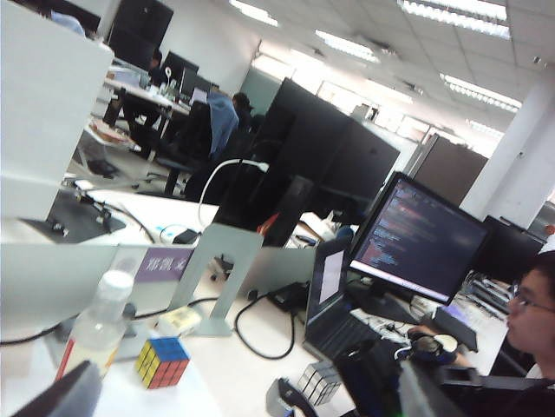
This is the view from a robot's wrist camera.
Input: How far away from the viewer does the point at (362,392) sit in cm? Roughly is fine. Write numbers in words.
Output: forty-six centimetres
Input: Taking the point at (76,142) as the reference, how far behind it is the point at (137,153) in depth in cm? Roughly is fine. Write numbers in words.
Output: three hundred ninety-one centimetres
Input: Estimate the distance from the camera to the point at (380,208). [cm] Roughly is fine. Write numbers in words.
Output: one hundred thirty-two centimetres
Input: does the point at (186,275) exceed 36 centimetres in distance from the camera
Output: yes
